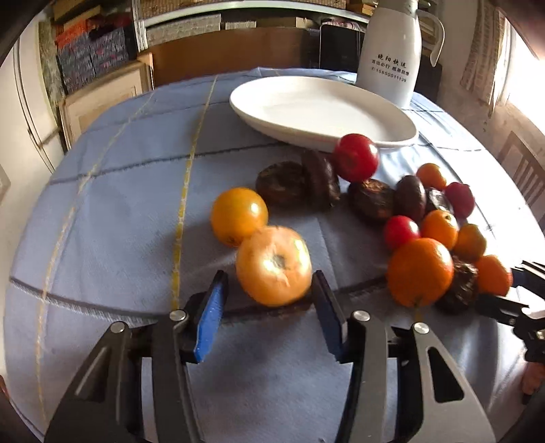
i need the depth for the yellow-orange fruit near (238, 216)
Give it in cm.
12.3 cm

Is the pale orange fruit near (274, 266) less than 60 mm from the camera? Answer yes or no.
no

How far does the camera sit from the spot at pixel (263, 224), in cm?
13.1 cm

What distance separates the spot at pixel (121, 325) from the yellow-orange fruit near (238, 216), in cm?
8.7 cm

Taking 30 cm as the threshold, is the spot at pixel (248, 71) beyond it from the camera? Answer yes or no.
yes

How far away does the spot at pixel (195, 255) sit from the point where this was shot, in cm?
13.6 cm

